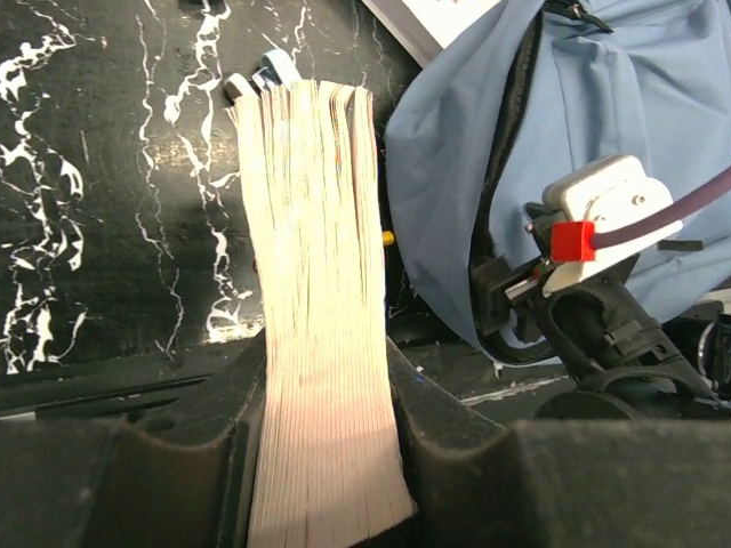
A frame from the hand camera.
The spot at pixel (346, 301) is at a depth of 10.7cm.
Checking the bag at (659, 103) against the page block at (322, 263), the one with less depth is the page block.
Seen from the camera, the spot at pixel (471, 325) lies at a depth of 39.2cm.
The camera sees the spot at pixel (716, 226) at a depth of 46.4cm.
When the spot at pixel (219, 170) and the spot at pixel (530, 371) are compared by distance to the camera, the closer is the spot at pixel (219, 170).
